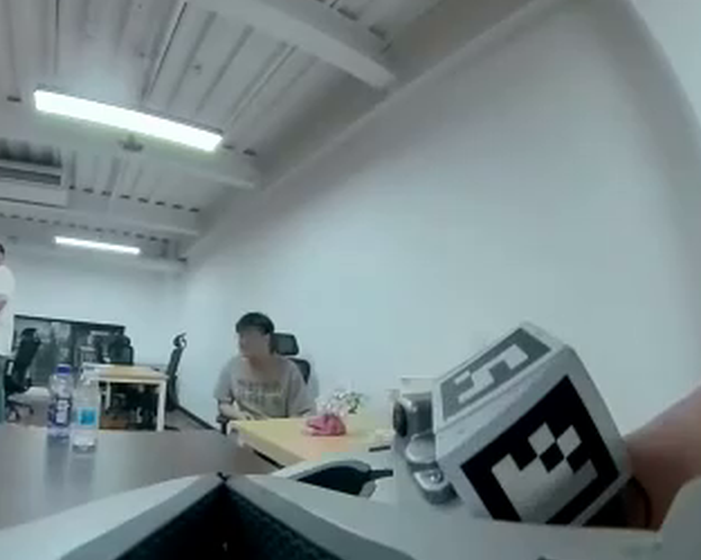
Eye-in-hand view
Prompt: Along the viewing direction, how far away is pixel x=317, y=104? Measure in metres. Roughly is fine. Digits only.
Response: 2.75

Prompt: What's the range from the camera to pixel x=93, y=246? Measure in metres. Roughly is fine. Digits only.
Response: 3.77

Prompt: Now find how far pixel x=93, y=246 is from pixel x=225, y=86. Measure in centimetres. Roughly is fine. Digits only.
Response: 314

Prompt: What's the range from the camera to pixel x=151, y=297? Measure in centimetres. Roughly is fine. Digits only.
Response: 447

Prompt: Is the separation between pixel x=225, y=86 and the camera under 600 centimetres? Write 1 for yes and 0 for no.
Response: 1

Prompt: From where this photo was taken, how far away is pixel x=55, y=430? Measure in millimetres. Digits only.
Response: 629

